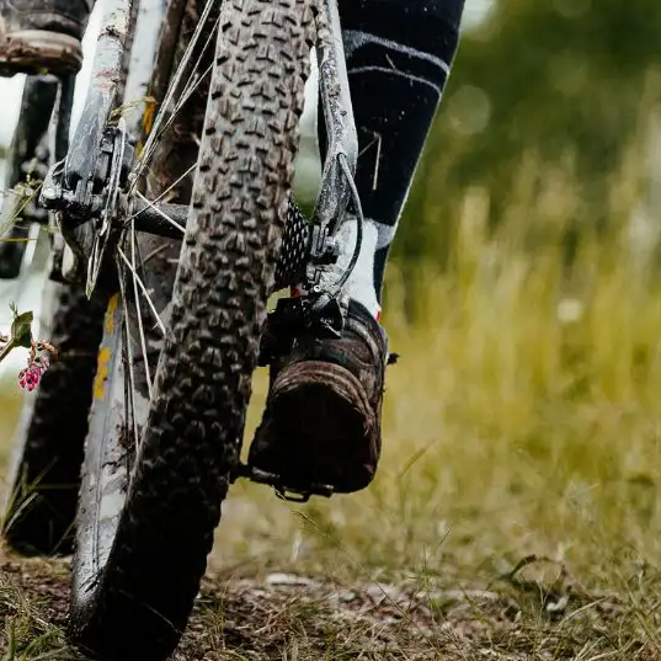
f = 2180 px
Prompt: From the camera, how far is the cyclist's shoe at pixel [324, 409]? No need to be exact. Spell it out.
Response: Five feet

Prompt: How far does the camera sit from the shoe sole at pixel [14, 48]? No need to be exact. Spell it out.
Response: Five feet

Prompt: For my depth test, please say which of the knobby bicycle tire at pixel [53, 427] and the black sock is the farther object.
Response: The knobby bicycle tire

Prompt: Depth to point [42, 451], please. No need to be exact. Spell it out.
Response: Six feet

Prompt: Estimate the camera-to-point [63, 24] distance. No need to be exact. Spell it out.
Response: Five feet

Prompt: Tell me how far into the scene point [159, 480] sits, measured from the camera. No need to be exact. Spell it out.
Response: Four feet

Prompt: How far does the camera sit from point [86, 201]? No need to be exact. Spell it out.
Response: Five feet

